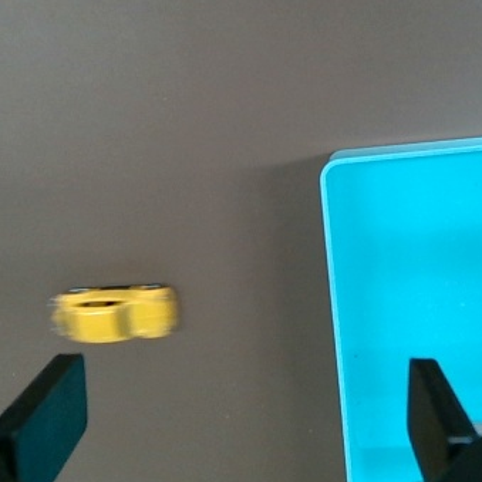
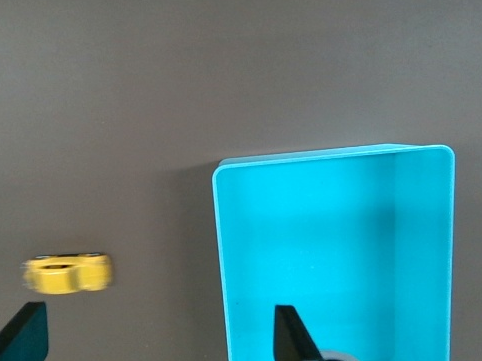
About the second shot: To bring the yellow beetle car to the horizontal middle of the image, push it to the right.
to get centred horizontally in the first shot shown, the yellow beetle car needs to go right.
